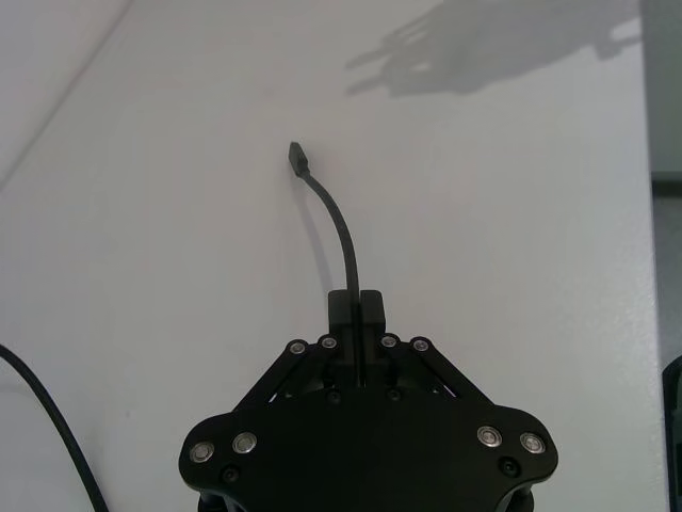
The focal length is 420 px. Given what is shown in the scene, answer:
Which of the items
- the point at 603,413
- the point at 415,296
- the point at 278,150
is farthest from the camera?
the point at 278,150

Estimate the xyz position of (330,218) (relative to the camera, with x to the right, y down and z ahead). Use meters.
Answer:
(-0.005, -0.021, 0.227)

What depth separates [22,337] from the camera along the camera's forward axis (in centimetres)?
23.5

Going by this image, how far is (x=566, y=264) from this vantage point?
18.8 centimetres

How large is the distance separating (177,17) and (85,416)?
419 mm

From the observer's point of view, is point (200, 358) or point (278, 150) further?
point (278, 150)

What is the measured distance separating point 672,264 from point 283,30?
0.811m

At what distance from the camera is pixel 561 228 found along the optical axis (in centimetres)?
19.8

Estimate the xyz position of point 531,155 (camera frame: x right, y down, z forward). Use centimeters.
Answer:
(10.4, -5.6, 22.7)

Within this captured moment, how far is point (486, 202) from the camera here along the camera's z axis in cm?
21.5

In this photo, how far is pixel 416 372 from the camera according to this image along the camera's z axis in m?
0.142

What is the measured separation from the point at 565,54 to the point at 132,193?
0.986 ft

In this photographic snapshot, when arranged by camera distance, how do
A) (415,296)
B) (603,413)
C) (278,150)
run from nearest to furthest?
(603,413), (415,296), (278,150)

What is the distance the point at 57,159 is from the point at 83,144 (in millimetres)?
24

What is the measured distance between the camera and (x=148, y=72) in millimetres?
389

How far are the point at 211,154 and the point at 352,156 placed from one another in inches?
3.98

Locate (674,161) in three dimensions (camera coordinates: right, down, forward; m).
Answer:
(0.627, -0.180, 0.779)

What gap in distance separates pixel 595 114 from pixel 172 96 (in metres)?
0.312

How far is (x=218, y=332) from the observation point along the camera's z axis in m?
0.200

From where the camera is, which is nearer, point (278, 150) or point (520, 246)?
point (520, 246)

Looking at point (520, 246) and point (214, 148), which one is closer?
point (520, 246)

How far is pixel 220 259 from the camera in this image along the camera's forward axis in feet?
0.746

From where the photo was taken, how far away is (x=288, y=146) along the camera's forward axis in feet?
0.895
